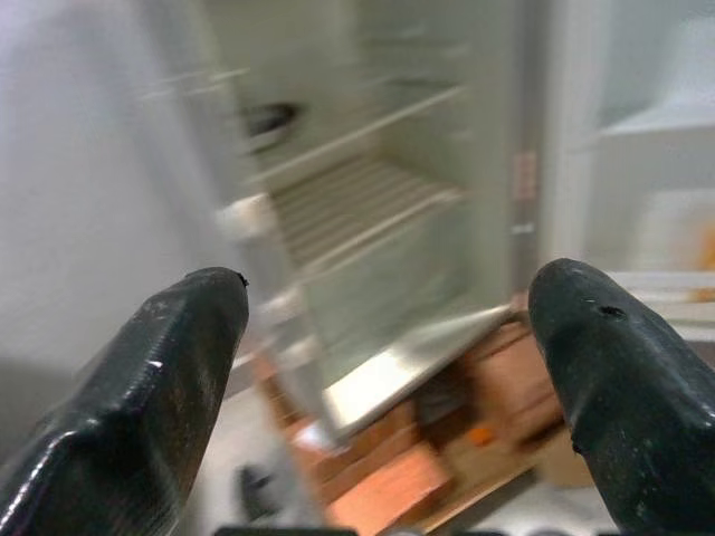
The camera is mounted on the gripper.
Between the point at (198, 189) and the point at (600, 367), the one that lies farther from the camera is the point at (198, 189).
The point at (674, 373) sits 61 millimetres from the camera.
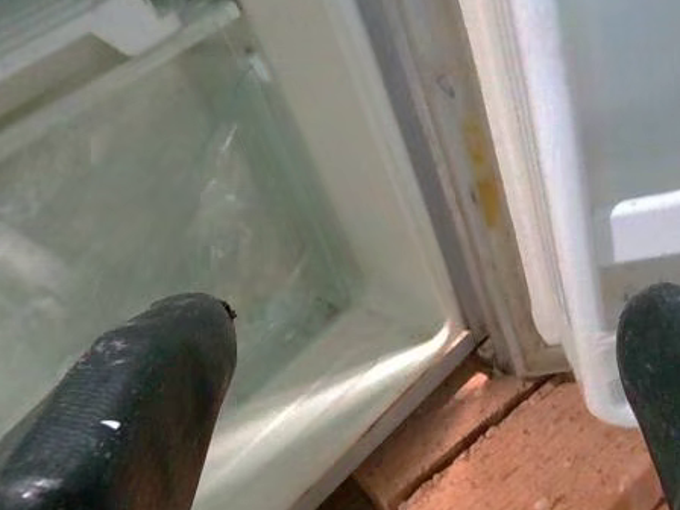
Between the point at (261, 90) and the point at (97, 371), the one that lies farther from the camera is the point at (261, 90).
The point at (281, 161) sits 416 millimetres from the camera.
